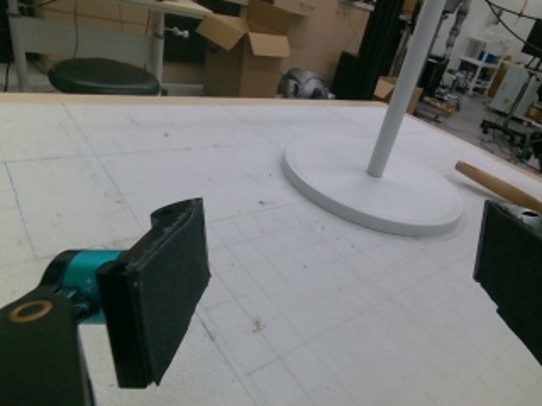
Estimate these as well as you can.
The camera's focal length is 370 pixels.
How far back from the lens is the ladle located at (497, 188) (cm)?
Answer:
45.1
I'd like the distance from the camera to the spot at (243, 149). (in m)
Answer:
0.426
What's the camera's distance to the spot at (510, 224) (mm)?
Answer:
83
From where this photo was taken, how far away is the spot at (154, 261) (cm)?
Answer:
7.3
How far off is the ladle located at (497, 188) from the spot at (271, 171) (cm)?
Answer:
29.9
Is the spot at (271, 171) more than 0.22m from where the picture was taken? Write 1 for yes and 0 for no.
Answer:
1
